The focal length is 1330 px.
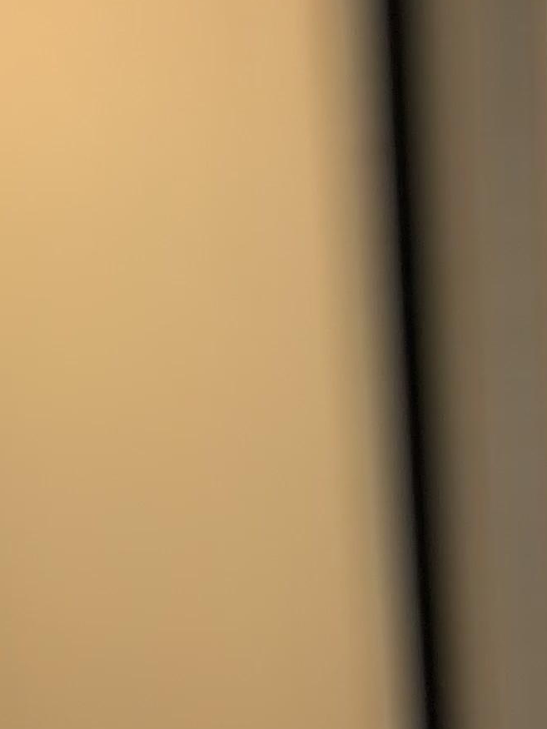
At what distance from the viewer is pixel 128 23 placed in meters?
1.52

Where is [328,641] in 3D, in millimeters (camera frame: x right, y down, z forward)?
(61, 315, 1535)

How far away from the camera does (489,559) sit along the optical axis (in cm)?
46

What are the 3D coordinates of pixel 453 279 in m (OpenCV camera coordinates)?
(0.06, -0.03, 0.44)

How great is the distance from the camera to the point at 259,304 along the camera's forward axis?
1468 mm

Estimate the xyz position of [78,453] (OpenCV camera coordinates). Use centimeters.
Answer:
(-26, 12, 178)

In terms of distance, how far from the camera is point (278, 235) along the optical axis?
141cm

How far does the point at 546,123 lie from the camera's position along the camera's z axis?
41 cm

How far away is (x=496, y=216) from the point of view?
0.43 m

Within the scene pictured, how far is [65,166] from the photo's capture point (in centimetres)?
166

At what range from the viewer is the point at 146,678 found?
1.79m

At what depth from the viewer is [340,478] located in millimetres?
1442
